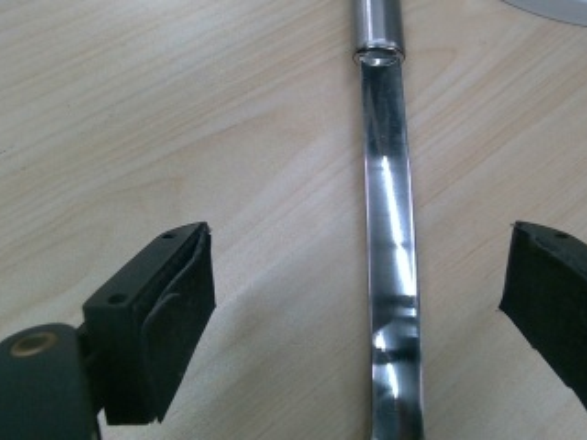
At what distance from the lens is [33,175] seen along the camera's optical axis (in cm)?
15.7

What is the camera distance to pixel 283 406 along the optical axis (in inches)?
5.24

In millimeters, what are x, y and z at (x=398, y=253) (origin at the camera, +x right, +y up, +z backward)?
(39, -12, -144)

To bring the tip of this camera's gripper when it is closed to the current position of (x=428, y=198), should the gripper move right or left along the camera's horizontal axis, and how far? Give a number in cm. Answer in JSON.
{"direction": "right", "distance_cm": 3.6}

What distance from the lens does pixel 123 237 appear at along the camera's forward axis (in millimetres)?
150

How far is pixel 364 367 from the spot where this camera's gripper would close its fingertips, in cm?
5.0

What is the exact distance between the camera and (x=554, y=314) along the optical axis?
3.02 inches

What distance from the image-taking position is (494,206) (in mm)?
154

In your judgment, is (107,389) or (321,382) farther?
(321,382)

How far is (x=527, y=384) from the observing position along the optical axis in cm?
13.5

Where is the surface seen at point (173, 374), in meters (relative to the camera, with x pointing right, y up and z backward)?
(-0.023, -0.030, -0.078)

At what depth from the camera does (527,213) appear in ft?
0.502

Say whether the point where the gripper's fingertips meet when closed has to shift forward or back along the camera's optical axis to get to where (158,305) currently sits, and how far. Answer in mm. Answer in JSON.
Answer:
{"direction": "back", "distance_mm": 39}

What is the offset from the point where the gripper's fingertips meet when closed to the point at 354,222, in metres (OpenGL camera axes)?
(0.006, 0.007, -0.039)

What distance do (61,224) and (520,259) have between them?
5.92 inches

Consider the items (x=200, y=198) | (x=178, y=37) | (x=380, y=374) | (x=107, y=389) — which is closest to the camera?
(x=107, y=389)

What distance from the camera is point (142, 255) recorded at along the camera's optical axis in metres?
0.083

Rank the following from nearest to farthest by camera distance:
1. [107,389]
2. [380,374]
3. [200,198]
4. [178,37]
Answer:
[107,389]
[380,374]
[200,198]
[178,37]

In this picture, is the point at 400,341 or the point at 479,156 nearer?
the point at 400,341

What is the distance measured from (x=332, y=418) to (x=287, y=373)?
2.1cm

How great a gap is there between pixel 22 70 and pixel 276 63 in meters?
0.104

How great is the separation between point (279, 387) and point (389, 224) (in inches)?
2.75

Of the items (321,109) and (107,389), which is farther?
(321,109)

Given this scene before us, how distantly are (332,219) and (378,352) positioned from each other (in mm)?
51

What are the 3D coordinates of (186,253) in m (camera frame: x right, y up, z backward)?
(-0.023, -0.007, -0.088)

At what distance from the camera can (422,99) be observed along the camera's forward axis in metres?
0.168

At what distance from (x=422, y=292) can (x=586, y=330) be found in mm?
76
